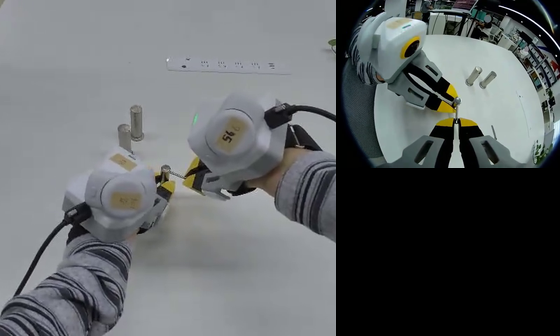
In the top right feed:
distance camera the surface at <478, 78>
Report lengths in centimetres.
24.3

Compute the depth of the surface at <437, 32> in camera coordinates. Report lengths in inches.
58.6

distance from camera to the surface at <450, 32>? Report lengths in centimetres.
185.7

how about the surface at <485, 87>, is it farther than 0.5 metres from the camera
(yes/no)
No

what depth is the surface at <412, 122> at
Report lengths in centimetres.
13.4

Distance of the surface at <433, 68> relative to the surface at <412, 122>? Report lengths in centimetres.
12.8

